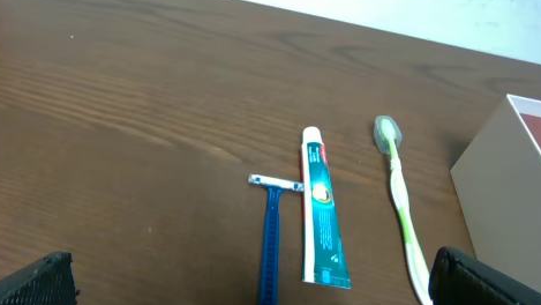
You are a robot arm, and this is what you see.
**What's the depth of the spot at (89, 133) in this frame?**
The camera is 0.316 m from the spot at (89, 133).

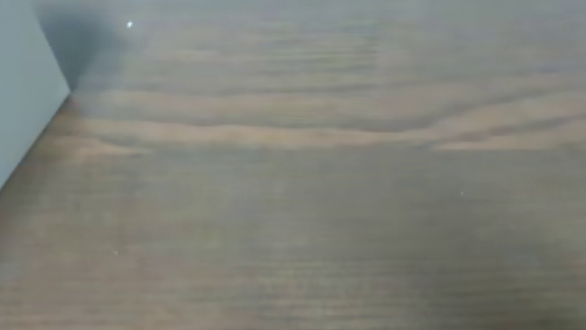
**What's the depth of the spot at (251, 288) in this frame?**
The camera is 0.255 m from the spot at (251, 288).

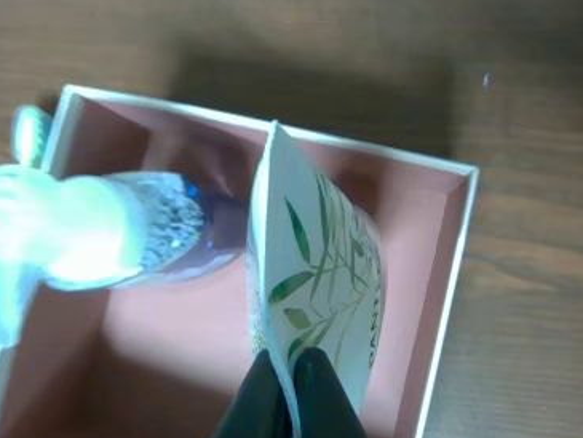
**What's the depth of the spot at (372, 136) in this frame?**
The camera is 0.308 m from the spot at (372, 136).

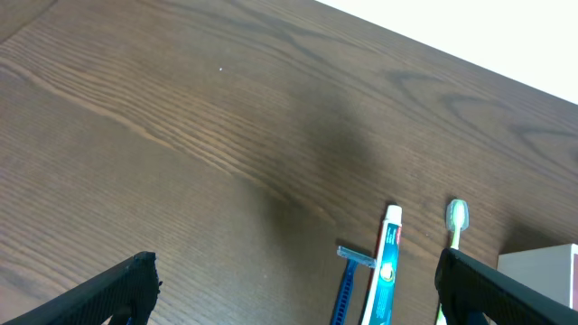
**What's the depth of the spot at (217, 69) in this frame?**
The camera is 0.422 m from the spot at (217, 69).

